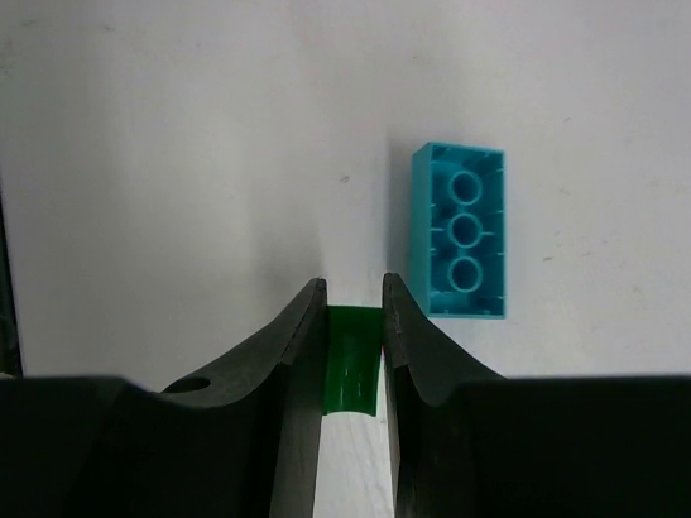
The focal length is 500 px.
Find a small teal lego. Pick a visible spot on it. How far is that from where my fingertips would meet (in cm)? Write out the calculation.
Where the fingertips would meet: pixel (356, 286), depth ≈ 14.9 cm
Small teal lego: pixel (456, 276), depth ≈ 18.5 cm
Ahead = object depth − fingertip depth = 18.5 − 14.9 = 3.6 cm
Right of the fingertips ≈ 3.6 cm
Down from the fingertips ≈ 0.1 cm
Total distance = √(ahead² + right² + down²) = √(3.6² + 3.6² + 0.1²) = 5.1 cm
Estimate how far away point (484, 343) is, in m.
0.202
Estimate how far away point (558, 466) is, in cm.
3.0
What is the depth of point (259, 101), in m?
0.192
